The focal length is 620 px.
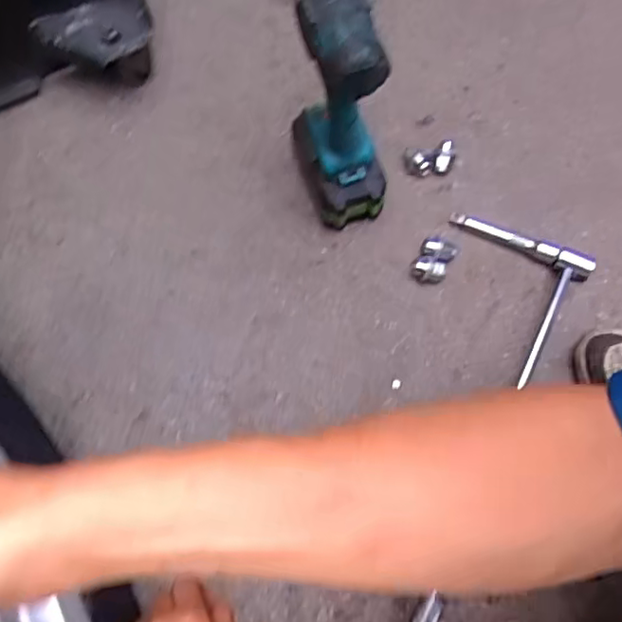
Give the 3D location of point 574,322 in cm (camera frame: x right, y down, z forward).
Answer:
(29.3, 1.3, 68.0)

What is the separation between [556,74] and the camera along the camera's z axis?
0.78 metres

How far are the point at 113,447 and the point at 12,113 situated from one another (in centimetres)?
43.0

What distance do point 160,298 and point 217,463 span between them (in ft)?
1.64

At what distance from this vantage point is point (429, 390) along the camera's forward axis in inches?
26.33

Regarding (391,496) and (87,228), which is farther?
(87,228)

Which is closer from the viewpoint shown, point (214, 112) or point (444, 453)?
point (444, 453)

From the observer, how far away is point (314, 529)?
0.757ft

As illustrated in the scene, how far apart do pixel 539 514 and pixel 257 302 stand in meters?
0.49

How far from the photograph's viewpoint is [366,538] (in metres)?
0.23

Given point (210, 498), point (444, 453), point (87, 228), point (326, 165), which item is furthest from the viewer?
point (87, 228)

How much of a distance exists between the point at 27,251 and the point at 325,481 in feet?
1.93

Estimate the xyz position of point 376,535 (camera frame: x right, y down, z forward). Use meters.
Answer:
(0.025, 0.084, 0.233)

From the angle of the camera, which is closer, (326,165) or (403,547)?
(403,547)

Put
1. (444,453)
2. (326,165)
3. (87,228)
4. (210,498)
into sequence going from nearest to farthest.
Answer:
(210,498), (444,453), (326,165), (87,228)

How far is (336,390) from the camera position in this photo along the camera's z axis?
26.36 inches

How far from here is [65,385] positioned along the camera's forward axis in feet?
2.20

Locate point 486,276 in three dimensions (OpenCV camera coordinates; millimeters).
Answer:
(200, -39, 698)

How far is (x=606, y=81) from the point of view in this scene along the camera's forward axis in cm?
78.4

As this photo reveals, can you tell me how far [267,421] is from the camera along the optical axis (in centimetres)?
65.7

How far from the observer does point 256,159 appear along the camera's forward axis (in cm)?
77.8

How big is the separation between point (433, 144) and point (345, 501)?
0.59m

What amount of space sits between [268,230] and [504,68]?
37.2cm
